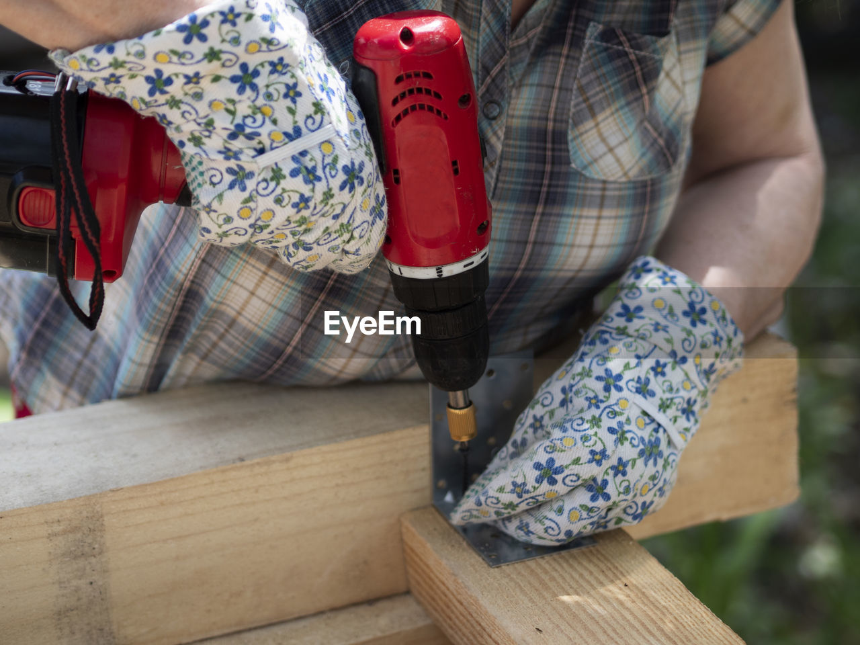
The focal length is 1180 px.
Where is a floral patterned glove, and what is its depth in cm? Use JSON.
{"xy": [611, 414], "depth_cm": 61.3}
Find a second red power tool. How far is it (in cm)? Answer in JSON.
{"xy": [431, 193], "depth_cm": 57.5}
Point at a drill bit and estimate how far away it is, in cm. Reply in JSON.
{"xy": [462, 426], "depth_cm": 63.9}
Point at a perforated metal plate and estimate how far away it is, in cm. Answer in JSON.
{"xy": [488, 439], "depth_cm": 68.5}
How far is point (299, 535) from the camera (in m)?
0.65
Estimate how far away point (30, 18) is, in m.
0.51
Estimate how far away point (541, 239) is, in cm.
68.4
